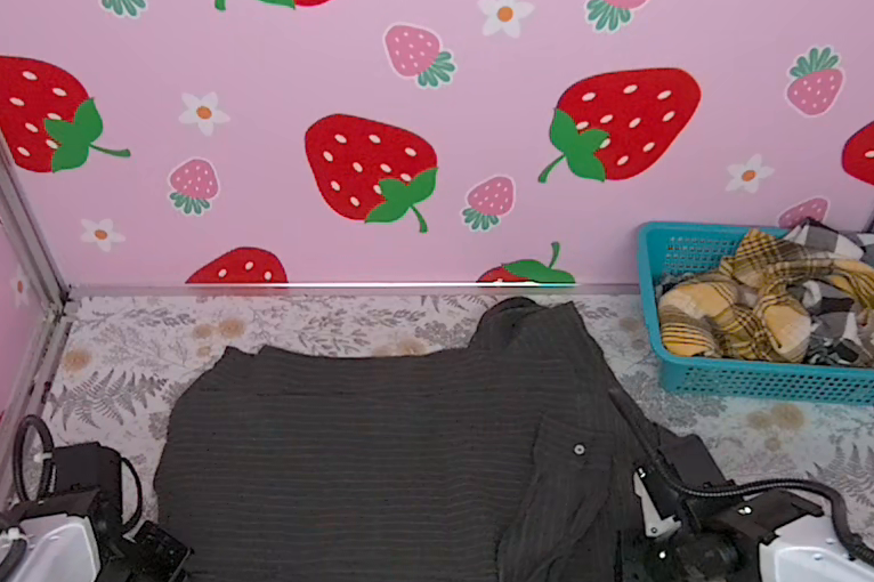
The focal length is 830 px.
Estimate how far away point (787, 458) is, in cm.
105.3
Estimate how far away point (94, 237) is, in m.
1.197
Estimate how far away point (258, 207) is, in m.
1.168
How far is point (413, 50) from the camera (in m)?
0.988
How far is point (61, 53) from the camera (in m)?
0.984
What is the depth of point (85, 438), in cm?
106.9
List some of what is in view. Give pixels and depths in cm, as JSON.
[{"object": "dark grey pinstriped shirt", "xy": [487, 500], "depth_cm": 93.2}, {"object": "teal plastic basket", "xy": [664, 249], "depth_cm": 119.0}, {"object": "grey white shirt in basket", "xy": [838, 330], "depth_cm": 102.1}, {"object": "yellow plaid shirt in basket", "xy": [750, 306], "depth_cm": 107.8}]
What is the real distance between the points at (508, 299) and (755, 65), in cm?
43.2
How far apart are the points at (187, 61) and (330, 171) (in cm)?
22.2
